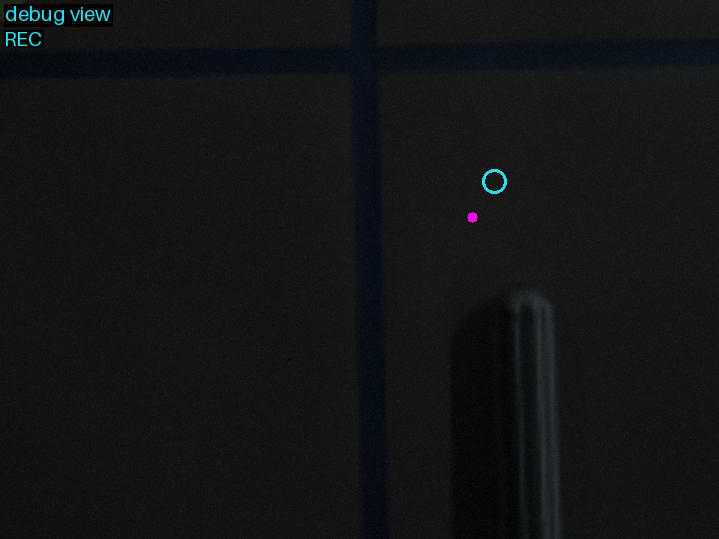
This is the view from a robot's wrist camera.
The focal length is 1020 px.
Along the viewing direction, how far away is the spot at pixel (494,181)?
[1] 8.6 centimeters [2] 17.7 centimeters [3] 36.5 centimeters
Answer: [3]
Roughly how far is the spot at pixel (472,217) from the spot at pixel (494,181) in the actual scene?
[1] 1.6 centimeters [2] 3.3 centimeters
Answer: [1]
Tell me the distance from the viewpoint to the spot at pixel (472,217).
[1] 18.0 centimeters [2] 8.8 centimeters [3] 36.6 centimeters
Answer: [3]
